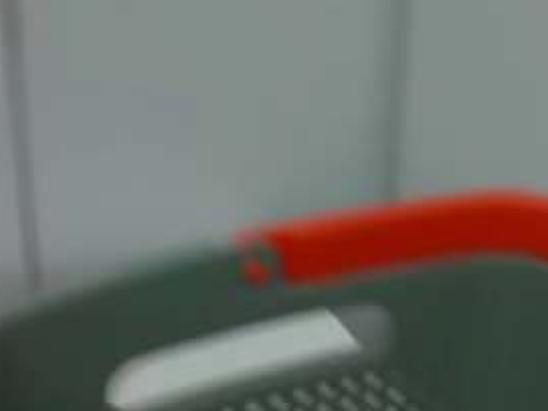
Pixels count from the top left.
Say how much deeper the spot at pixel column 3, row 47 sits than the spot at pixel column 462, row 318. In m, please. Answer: 0.196
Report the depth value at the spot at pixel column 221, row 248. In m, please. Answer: 0.444
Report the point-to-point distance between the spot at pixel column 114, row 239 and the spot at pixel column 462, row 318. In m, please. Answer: 0.334
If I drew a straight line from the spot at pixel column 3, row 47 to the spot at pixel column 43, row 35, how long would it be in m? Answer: 0.023
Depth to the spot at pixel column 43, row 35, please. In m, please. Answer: 0.695
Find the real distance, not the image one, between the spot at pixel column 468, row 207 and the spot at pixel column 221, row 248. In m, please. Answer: 0.102
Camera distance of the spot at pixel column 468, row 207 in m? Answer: 0.477
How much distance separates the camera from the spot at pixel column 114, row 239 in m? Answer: 0.778
